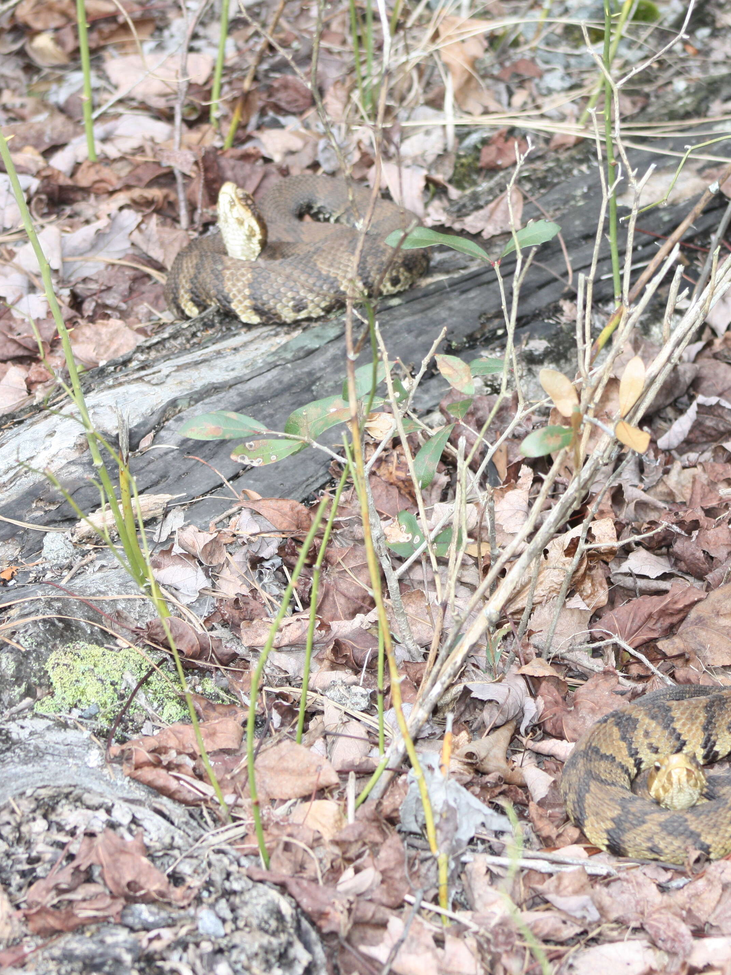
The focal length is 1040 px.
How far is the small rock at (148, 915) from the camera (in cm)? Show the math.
Edges: (120, 917), (176, 917)
Actual size ≈ 12.3 cm
Apparent size = 176 − 120 = 56 px
Depth = focal length × actual size / apparent size = 1040 × 12.3 / 56 = 228.4 cm
